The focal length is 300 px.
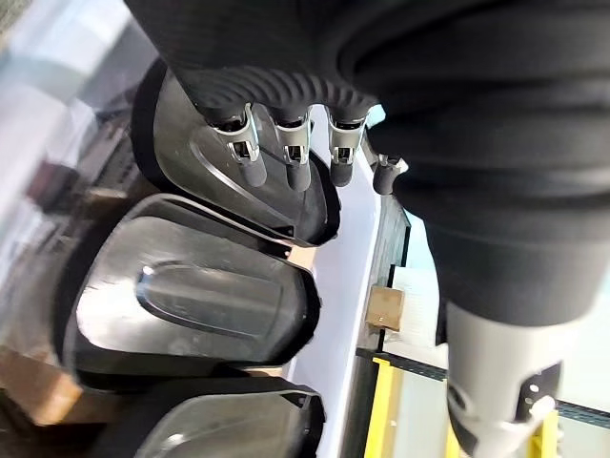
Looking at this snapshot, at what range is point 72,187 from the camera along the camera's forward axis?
0.196 meters

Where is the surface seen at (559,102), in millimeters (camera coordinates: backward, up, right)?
(-41, 20, 34)

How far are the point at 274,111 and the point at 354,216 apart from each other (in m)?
0.346

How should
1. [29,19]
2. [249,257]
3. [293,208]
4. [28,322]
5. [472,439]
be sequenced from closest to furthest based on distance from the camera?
[472,439] < [29,19] < [28,322] < [249,257] < [293,208]

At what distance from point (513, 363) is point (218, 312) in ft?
0.891

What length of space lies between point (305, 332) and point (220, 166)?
0.749ft

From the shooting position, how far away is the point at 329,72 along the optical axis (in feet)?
0.219

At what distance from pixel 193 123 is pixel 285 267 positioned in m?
0.181

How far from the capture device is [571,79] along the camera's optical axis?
0.040 metres

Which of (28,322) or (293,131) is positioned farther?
(28,322)

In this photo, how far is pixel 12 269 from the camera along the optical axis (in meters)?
0.181

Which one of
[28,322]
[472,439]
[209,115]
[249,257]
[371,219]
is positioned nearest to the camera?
[472,439]

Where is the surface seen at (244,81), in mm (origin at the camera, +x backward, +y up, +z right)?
(-80, 44, -18)

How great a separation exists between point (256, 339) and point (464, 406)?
0.290m

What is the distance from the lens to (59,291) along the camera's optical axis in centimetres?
19.7

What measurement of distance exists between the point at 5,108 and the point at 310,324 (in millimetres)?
339

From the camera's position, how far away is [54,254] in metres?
0.199

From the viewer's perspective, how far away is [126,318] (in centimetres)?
22.9

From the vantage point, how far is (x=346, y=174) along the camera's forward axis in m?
0.175

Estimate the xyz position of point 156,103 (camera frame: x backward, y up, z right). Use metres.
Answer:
(-0.204, 0.097, -0.105)

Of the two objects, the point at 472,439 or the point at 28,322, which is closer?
the point at 472,439

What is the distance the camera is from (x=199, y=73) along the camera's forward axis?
80 mm

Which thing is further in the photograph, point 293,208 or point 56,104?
point 293,208
